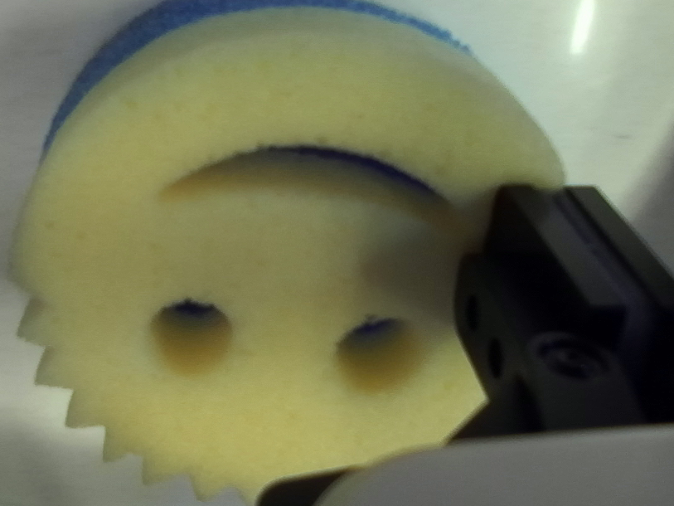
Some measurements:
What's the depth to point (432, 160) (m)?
0.150 m.
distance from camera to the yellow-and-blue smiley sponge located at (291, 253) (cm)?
15.6 cm.
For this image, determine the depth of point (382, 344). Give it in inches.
6.9 in.
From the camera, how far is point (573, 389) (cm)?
11.3 cm.
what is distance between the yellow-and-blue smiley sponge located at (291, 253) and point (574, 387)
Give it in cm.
5.8 cm.
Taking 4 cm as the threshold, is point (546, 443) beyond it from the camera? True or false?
True.
